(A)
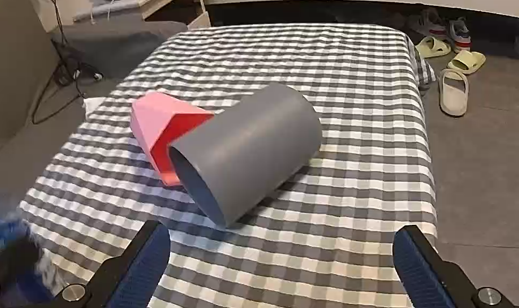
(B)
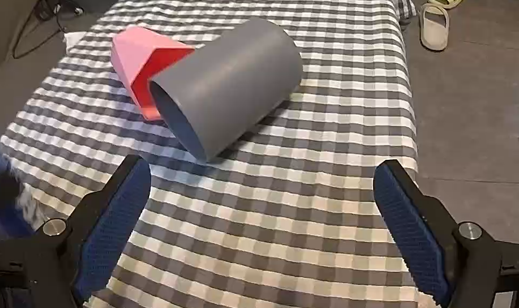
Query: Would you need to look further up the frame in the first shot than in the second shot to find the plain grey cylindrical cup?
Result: no
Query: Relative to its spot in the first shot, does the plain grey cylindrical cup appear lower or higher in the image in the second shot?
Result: higher
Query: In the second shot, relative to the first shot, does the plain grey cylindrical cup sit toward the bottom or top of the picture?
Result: top
